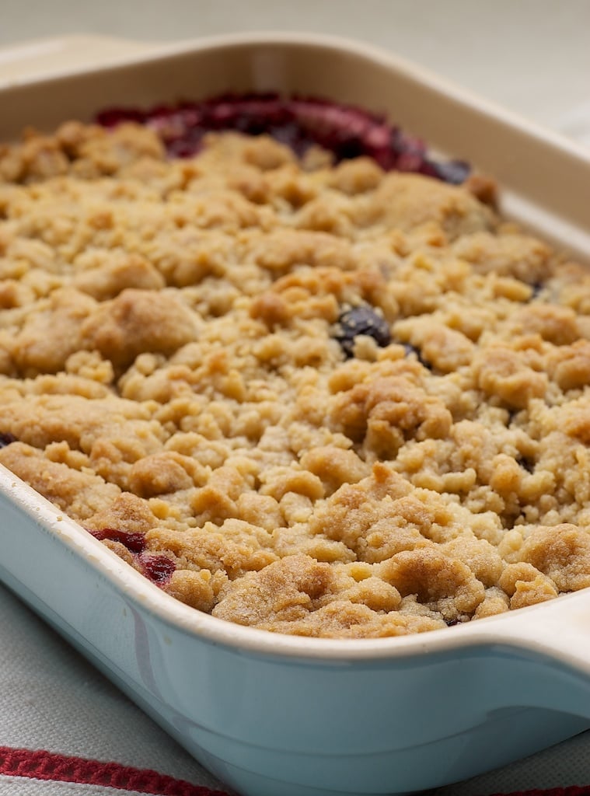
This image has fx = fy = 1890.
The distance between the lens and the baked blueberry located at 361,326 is 0.499 meters.
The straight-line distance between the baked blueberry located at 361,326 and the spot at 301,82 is 0.161 meters.
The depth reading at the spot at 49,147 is 0.581 meters.
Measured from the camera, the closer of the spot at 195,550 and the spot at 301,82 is the spot at 195,550.
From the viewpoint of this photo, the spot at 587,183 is 0.553 meters away.
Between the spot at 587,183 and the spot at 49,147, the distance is 0.164 meters.
